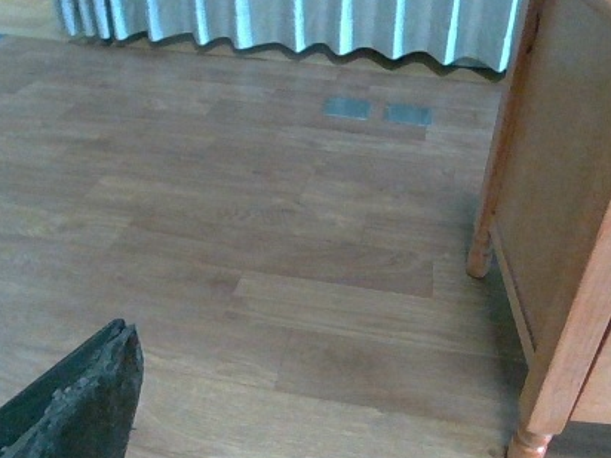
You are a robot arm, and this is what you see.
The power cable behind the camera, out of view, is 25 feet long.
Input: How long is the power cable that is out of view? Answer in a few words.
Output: 25 feet
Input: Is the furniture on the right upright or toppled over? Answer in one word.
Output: Upright
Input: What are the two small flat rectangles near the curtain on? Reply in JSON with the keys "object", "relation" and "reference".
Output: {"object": "two small flat rectangles", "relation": "on", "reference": "floor"}
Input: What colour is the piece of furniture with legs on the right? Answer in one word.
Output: Brown
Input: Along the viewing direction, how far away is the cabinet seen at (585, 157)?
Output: 0.517 m
